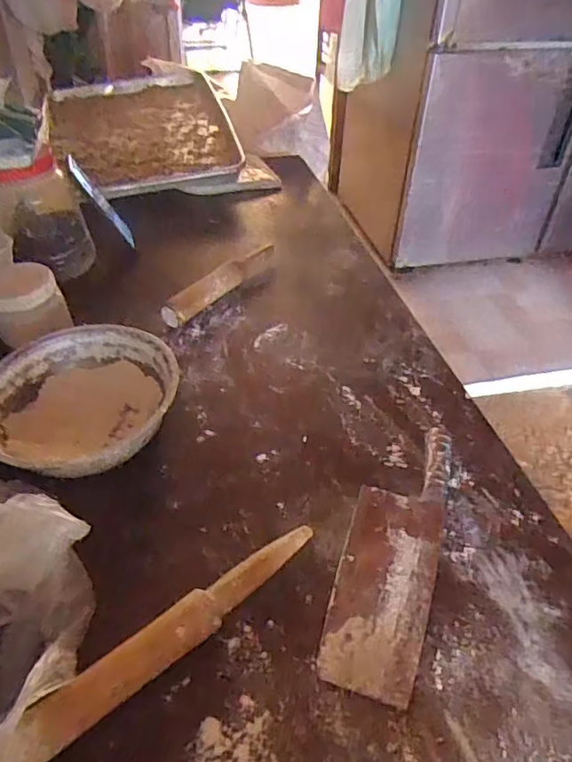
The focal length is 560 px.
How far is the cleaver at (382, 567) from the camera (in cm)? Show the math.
Edges: (430, 428), (373, 700)
Actual span: about 27.5 cm
Span in the image = sqrt((430 - 373)^2 + (700 - 428)^2) = 278 px
Distance = focal length * actual span / span in the image = 560 * 27.5 / 278 = 55.4 cm
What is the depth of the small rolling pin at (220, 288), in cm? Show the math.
Edges: (162, 321), (274, 247)
Actual span: about 20.7 cm
Span in the image = sqrt((274 - 162)^2 + (321 - 247)^2) = 134 px
Distance = focal length * actual span / span in the image = 560 * 20.7 / 134 = 86.5 cm
